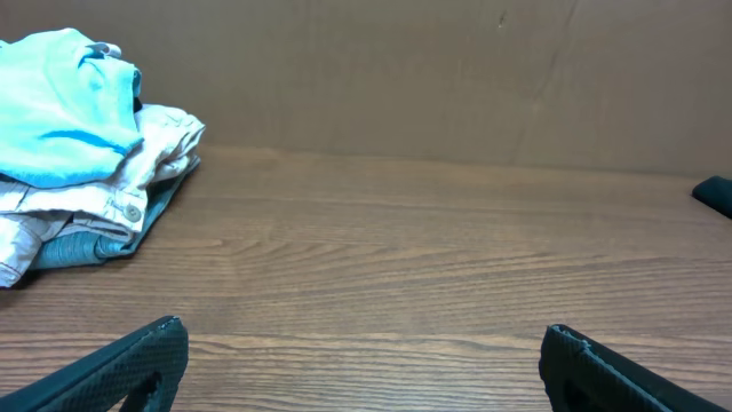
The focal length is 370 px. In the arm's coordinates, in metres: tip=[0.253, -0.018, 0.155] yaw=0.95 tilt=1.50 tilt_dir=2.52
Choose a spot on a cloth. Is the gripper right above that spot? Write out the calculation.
Cloth: pixel (70, 87)
Spot straight below the gripper: below the image
Offset right in the image ≈ -0.260 m
Offset up in the image ≈ 0.262 m
Image right, in the arm's axes = (cos(yaw), sin(yaw)) = (cos(0.95), sin(0.95)) = (0.582, 0.813)
Image up, in the arm's axes = (-sin(yaw), cos(yaw)) = (-0.813, 0.582)
Move = offset right · image right + offset up · image up = -0.260 · (0.582, 0.813) + 0.262 · (-0.813, 0.582) = (-0.364, -0.059) m
New position = tip + move = (0.253, -0.018) + (-0.364, -0.059) = (-0.111, -0.077) m
Length of the move = √((-0.364)² + (-0.059)²) = 0.369 m
Lined up (within 0.02 m)? 0.369 ≥ 0.02, so no
